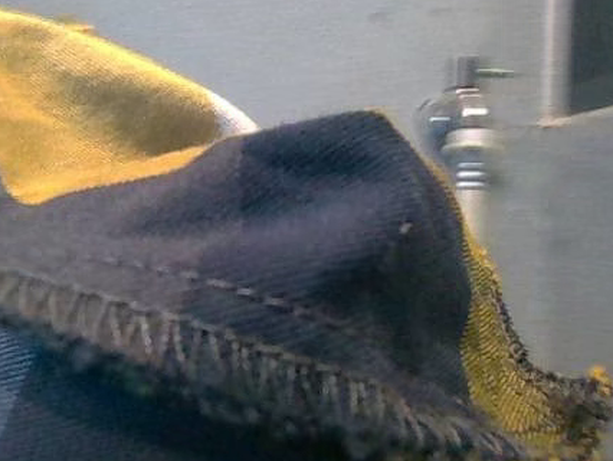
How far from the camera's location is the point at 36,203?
71mm

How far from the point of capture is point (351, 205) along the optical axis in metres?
0.07

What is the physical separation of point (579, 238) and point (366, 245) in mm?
481

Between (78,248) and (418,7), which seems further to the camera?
(418,7)

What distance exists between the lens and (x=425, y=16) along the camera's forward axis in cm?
49.9

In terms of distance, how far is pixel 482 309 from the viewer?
0.08 meters

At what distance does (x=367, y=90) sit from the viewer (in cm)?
50.0

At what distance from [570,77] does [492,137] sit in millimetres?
92

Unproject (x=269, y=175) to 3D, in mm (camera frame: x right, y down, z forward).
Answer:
(-4, -6, 65)

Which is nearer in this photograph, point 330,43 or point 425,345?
point 425,345

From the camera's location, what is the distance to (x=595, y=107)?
0.47m

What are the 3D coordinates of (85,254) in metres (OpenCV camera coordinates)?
(-0.024, 0.003, 0.062)

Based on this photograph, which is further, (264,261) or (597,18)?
(597,18)

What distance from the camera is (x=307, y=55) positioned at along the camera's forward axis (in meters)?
0.51

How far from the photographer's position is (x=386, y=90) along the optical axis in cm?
49.9

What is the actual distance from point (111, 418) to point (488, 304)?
0.05m

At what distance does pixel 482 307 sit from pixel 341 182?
2.9 centimetres

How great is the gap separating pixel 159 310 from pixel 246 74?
474 millimetres

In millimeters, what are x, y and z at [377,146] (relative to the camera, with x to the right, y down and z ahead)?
(8, -10, 66)

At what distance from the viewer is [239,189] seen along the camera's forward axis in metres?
0.06
